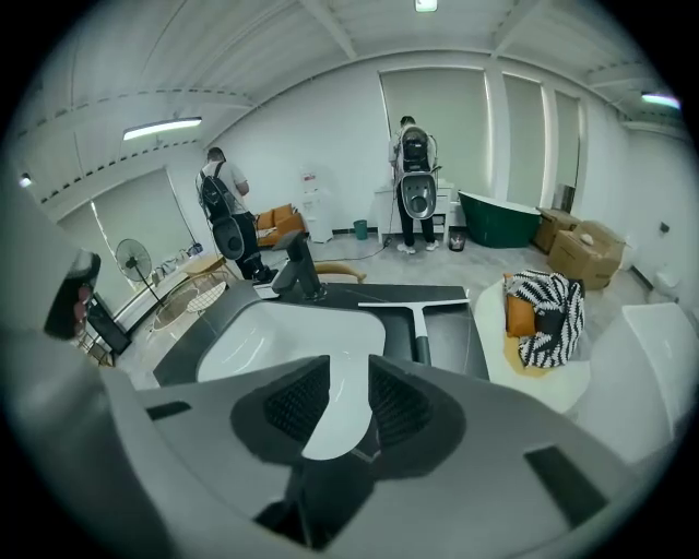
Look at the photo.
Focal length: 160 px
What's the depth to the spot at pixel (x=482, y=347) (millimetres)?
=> 236
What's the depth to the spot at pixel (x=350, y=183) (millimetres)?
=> 2422
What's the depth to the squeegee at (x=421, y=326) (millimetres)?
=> 278
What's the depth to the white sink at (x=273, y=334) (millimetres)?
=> 448
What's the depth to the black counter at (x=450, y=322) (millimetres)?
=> 298
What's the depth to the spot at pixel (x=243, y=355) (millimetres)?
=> 380
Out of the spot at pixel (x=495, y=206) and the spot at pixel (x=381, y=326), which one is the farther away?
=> spot at pixel (x=495, y=206)
